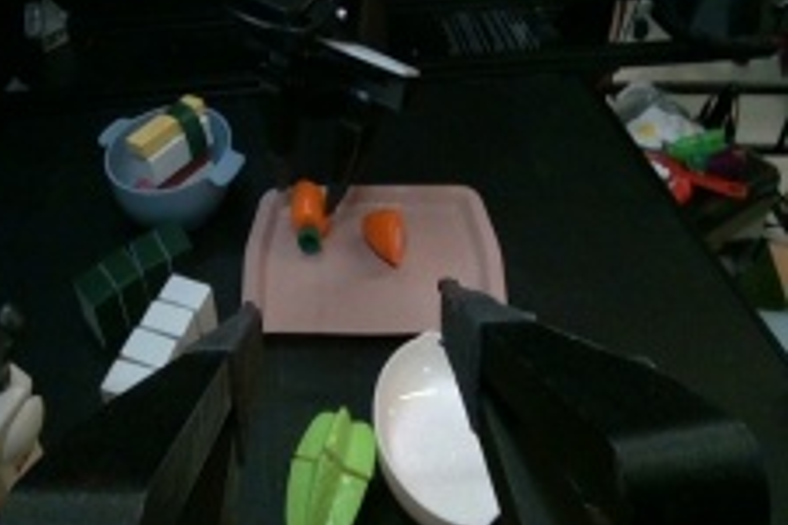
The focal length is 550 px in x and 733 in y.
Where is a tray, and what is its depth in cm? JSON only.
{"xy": [365, 271], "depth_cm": 47.6}
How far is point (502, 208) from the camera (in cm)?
52.8
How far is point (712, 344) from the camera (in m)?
0.422
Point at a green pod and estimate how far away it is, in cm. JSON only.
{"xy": [330, 484], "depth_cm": 31.8}
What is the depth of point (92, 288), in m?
0.425
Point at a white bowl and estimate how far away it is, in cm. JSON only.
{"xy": [443, 428], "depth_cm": 36.9}
